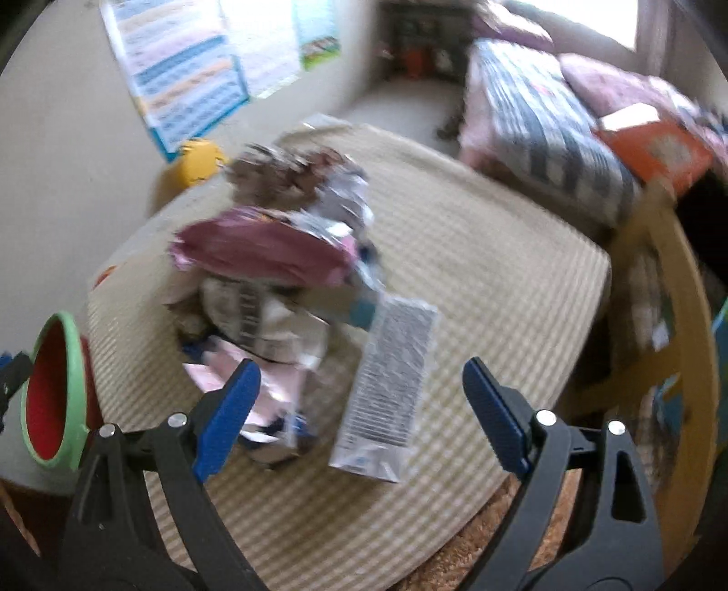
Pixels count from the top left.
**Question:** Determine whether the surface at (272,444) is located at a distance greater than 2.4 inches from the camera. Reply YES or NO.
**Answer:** YES

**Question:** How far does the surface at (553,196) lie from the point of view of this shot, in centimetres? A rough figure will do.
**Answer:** Looks like 30 centimetres.

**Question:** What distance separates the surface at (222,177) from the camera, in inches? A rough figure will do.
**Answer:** 15 inches from the camera.

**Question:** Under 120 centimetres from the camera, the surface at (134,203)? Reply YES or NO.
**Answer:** YES

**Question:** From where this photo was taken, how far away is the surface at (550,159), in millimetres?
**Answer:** Estimated at 281 millimetres.

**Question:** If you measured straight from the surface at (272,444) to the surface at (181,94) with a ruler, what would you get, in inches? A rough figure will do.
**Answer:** I'd say 33 inches.

